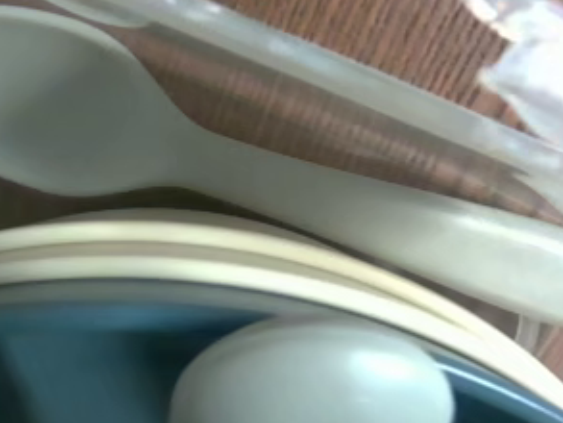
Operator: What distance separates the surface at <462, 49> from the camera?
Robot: about 14.1 cm
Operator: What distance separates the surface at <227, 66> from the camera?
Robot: about 13.5 cm
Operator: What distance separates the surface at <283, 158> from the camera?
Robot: about 13.7 cm
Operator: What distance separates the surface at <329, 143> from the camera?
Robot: about 14.1 cm
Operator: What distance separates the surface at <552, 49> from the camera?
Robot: about 14.3 cm
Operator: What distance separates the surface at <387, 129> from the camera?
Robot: about 14.3 cm
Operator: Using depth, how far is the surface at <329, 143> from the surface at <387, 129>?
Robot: about 1.3 cm
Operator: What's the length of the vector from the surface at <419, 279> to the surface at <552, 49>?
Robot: about 5.7 cm
